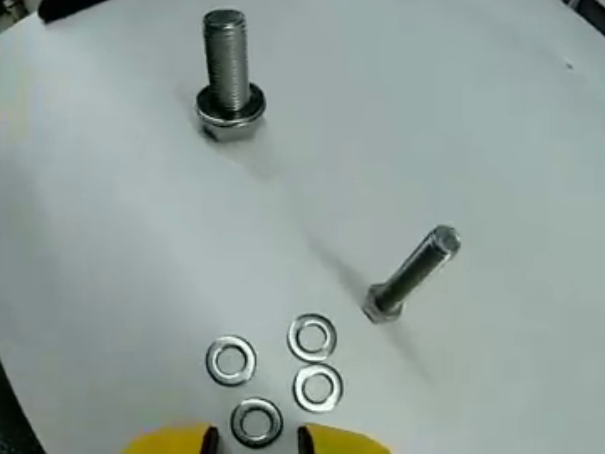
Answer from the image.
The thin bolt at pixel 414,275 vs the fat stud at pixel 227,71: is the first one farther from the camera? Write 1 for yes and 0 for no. 0
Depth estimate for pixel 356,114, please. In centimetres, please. Roughly 20.1 centimetres.
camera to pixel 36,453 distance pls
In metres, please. Roughly 0.108 metres.
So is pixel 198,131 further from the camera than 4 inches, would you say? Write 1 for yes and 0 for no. 1
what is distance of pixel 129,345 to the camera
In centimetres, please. Roughly 12.4 centimetres.
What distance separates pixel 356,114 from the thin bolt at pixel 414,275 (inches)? Roughly 4.8 inches.
